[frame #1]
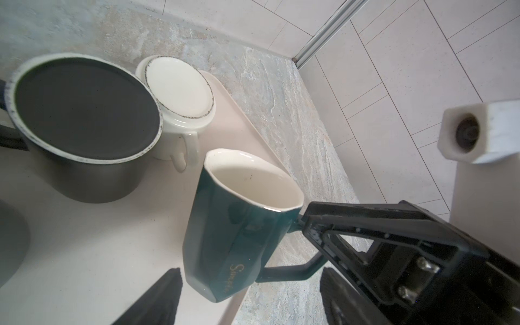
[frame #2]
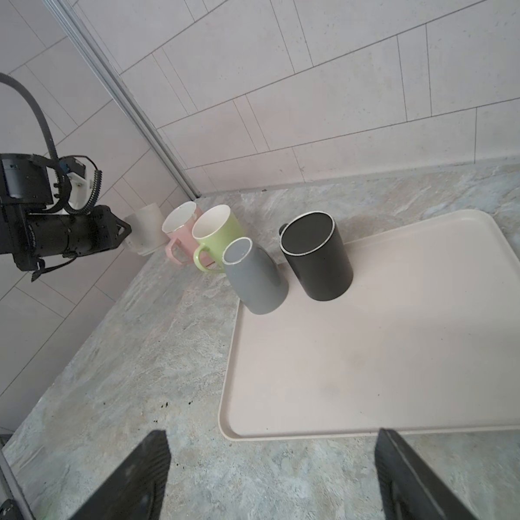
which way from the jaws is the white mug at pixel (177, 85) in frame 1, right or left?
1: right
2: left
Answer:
2
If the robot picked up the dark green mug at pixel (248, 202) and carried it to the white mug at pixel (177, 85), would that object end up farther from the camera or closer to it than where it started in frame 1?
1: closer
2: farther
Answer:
2
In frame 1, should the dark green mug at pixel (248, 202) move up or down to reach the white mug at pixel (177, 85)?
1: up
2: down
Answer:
1
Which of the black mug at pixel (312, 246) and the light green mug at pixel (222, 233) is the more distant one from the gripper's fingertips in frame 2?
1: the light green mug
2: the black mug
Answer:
1
